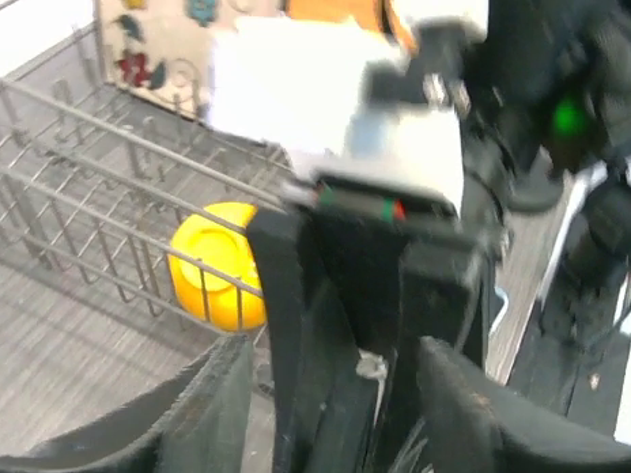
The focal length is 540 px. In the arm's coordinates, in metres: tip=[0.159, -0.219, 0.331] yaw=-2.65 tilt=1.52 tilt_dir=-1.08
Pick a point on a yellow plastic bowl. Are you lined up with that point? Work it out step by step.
Yellow plastic bowl: at (201, 239)
Going straight down, the gripper lands at: (316, 440)
Error right in the image ≈ -0.086 m
Error up in the image ≈ 0.198 m
Image right, in the arm's axes = (cos(yaw), sin(yaw)) = (cos(-2.65), sin(-2.65)) = (-0.882, -0.472)
Image up, in the arm's axes = (-sin(yaw), cos(yaw)) = (0.472, -0.882)
Move = error right · image right + error up · image up = -0.086 · (-0.882, -0.472) + 0.198 · (0.472, -0.882) = (0.169, -0.134) m
New position = tip + move = (0.159, -0.219) + (0.169, -0.134) = (0.328, -0.353) m
Distance to move = √(0.169² + (-0.134)²) = 0.216 m
Lined up (within 0.02 m)? 0.216 ≥ 0.02, so no
